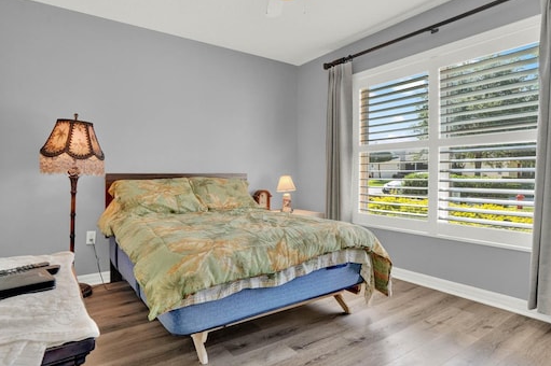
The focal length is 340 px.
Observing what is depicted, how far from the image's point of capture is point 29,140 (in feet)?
10.5

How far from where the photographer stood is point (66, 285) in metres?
1.29

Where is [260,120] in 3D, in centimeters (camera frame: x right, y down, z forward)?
(-18, -82, 449)

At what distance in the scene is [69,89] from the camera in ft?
11.0

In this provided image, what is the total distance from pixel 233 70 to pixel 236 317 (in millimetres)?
3130

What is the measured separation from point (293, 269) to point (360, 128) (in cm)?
228

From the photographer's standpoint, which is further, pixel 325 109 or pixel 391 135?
pixel 325 109

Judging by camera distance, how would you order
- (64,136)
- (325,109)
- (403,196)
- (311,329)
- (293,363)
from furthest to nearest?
(325,109) → (403,196) → (64,136) → (311,329) → (293,363)

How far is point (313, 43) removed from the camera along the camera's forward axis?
156 inches

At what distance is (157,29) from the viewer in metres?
3.70

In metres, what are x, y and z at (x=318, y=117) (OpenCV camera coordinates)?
(0.57, -0.85, 4.43)

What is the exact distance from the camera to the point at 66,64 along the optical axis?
131 inches

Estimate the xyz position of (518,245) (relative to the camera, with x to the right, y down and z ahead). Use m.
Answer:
(1.85, 0.48, 2.47)

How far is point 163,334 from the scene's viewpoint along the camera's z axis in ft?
7.45

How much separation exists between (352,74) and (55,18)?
294 cm

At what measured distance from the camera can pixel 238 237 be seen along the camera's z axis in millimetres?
2102

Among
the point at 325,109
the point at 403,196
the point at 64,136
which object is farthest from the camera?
the point at 325,109

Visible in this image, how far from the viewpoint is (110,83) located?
3.52 m

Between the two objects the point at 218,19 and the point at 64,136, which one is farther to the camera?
the point at 218,19

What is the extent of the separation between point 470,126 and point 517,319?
1.54 metres

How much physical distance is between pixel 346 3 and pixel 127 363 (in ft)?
10.3

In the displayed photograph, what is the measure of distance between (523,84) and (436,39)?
92 cm

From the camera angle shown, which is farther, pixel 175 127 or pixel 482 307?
pixel 175 127
